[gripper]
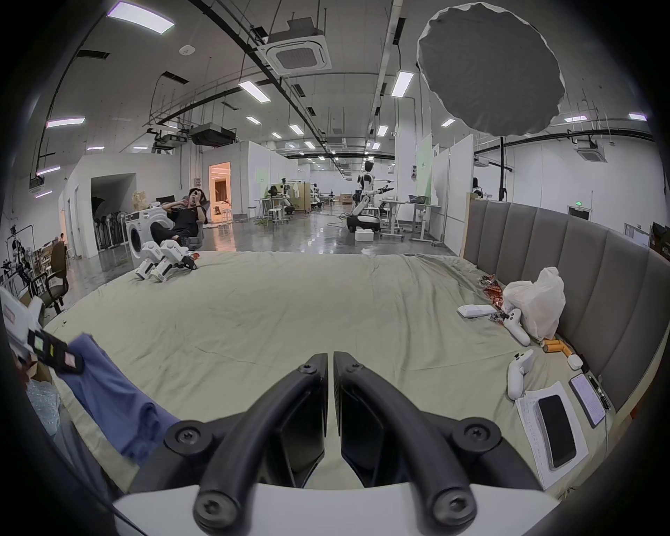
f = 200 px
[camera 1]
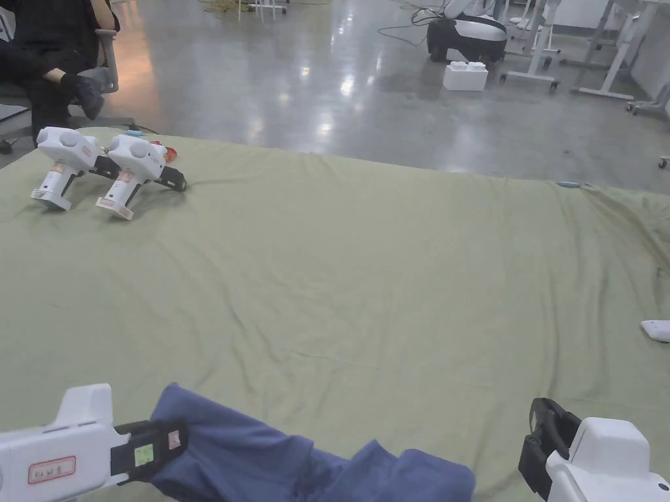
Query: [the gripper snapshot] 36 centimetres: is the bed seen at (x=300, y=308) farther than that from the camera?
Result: yes
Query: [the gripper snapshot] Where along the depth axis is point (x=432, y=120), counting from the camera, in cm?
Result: Roughly 471 centimetres.
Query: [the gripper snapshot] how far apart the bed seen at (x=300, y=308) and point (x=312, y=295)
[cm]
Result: Looks like 8 centimetres.
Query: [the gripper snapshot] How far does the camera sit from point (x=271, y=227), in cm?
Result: 499 centimetres or so.
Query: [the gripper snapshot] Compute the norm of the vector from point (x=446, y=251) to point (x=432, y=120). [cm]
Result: Roughly 500 centimetres in a straight line.
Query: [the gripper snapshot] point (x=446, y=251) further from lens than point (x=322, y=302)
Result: yes
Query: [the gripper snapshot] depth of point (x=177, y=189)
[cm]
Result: 541 centimetres, roughly.
